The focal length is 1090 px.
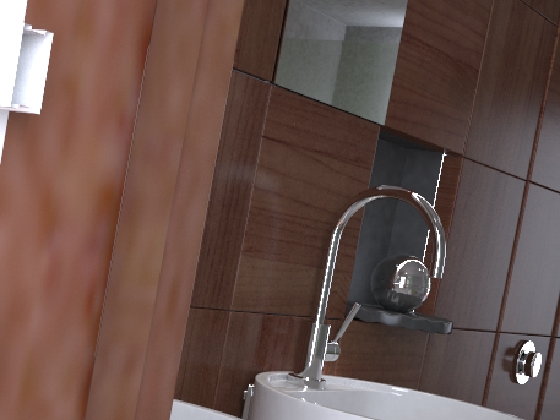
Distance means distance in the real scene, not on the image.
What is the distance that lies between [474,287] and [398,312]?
359mm

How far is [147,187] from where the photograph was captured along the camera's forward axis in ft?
1.07

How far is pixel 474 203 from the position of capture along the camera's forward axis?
6.92 feet

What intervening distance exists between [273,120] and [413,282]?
0.46 metres

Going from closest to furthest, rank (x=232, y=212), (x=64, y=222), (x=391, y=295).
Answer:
(x=64, y=222) → (x=232, y=212) → (x=391, y=295)

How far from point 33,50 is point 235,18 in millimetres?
131

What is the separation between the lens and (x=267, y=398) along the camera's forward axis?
143 centimetres

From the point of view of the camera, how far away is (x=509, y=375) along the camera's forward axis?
7.77 feet

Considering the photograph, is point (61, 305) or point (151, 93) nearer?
point (61, 305)

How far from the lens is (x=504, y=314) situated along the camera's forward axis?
2.30 metres

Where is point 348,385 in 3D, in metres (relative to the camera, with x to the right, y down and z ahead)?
(0.11, 0.27, 1.70)

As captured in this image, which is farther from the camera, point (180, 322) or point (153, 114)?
point (180, 322)

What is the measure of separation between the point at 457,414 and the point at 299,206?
1.33 feet

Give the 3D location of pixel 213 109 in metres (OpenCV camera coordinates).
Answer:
(-0.02, -0.03, 0.35)

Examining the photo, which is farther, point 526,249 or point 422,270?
point 526,249

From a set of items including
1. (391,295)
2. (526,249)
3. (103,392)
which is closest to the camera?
(103,392)

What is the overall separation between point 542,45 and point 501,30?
20cm

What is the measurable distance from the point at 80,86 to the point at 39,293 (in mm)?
50

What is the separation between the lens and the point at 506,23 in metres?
2.11

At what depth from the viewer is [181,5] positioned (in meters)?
0.33

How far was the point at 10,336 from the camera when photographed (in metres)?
0.25

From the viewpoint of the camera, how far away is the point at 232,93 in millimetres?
1447

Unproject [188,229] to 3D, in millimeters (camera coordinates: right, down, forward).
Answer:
(-30, 6, 350)
